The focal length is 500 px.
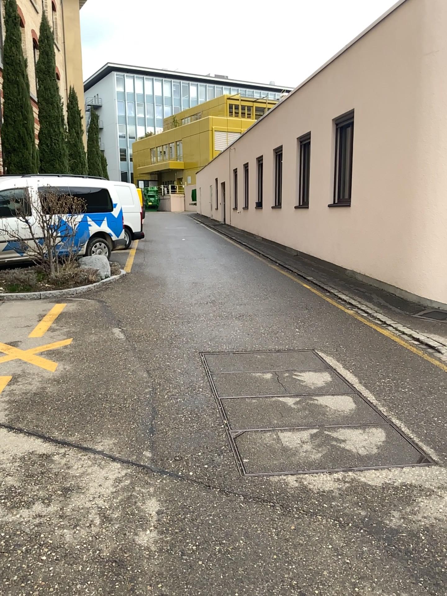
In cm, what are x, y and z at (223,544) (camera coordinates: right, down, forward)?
(0, 114, 222)

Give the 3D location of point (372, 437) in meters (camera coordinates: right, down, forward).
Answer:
(1.00, 0.97, 3.29)

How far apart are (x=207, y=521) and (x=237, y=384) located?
1.85 m

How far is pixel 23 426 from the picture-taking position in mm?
3312

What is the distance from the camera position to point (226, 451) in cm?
307

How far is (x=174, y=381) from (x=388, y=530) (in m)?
2.22

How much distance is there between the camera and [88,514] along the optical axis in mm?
2406

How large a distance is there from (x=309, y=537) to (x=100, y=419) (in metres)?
1.72

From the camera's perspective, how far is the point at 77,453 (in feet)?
9.75

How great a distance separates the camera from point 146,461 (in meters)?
2.92

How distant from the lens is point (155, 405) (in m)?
3.72

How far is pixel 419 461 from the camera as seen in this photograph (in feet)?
9.86

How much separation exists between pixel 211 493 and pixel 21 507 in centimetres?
95

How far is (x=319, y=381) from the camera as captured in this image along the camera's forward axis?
167 inches

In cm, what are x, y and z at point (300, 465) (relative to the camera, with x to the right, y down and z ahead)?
(46, 103, 293)

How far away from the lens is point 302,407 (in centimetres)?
375

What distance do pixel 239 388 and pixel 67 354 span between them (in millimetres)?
1779
